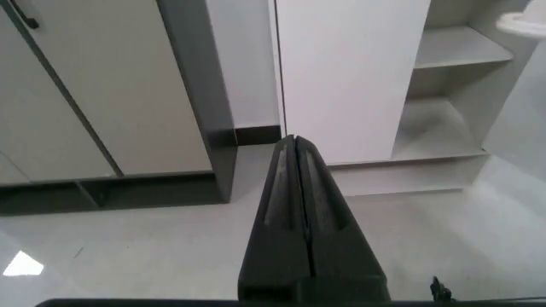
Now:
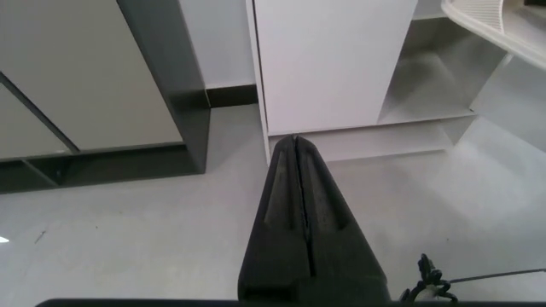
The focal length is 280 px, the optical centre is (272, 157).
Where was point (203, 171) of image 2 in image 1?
[228, 201]
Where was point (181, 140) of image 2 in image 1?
[211, 169]
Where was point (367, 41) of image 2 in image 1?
[376, 83]
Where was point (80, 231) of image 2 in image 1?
[113, 250]
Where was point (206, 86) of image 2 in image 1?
[235, 126]
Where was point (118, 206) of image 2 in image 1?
[148, 229]
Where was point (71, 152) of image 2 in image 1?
[116, 176]
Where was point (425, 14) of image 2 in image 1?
[429, 62]
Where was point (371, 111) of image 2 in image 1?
[384, 145]
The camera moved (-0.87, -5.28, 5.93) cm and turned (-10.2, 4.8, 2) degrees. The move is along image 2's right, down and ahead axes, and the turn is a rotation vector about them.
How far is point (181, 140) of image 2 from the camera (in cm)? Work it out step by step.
Match in image 1: (211, 169)
Lens distortion: small
With the camera's turn undone = (211, 169) rotated by (10.2, -4.8, -2) degrees = (185, 121)
Parallax in y = 121 − 140 = -19 px
Pixels from centre = 121 − 157 = -36 px
Depth = (focal length × move down − pixels from centre × move ahead) / parallax = (280 × (-5.28) − (-36) × 5.93) / (-19) = (-1478.4 − (-213.48)) / (-19) = -1264.92 / (-19) = 66.6 cm
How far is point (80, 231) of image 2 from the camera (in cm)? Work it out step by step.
Match in image 1: (113, 250)
Lens distortion: small
With the camera's turn undone = (113, 250) rotated by (10.2, -4.8, -2) degrees = (91, 206)
Parallax in y = 206 − 231 = -25 px
Pixels from centre = 206 − 157 = 49 px
Depth = (focal length × move down − pixels from centre × move ahead) / parallax = (280 × (-5.28) − 49 × 5.93) / (-25) = (-1478.4 − 290.57) / (-25) = -1768.97 / (-25) = 70.8 cm
